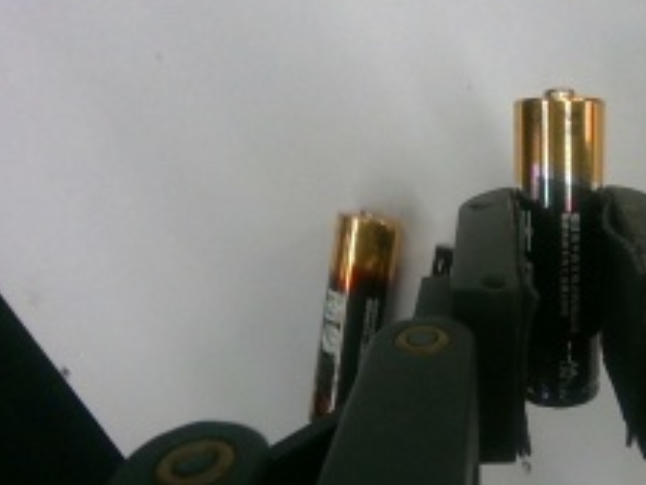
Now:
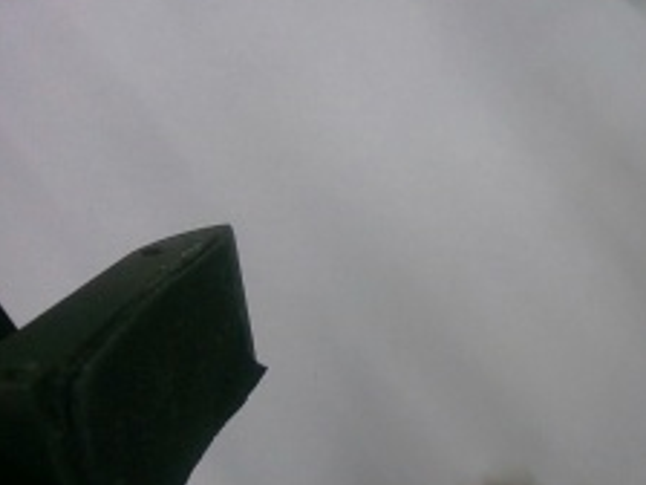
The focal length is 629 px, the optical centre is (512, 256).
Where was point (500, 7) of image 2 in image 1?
out of view
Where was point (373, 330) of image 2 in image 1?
[232, 4]
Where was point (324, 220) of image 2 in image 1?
out of view
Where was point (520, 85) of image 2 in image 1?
out of view
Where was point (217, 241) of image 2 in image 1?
on the gripper
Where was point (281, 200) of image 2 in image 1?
out of view
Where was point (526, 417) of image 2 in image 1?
[416, 129]
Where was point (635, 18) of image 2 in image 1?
out of view
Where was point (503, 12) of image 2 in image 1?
out of view
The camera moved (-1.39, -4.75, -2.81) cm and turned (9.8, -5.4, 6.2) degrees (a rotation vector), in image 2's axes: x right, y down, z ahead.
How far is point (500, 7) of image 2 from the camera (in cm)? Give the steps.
Match in image 1: out of view, so can't triangulate
Depth by eye: about 18.4 cm
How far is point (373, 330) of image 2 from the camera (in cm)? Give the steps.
Match in image 1: (232, 4)
Lens distortion: small
Corrected for the turn = (232, 4) rotated by (-9.8, 5.4, -6.2) degrees = (294, 154)
Shift in y = 154 - 330 = -176 px
Pixels from centre = 154 - 256 = -102 px
Depth = (focal length * move down - pixels from centre * move ahead) / shift = (629 * (-4.75) - (-102) * (-2.81)) / (-176) = (-2987.75 - 286.62) / (-176) = -3274.37 / (-176) = 18.6 cm
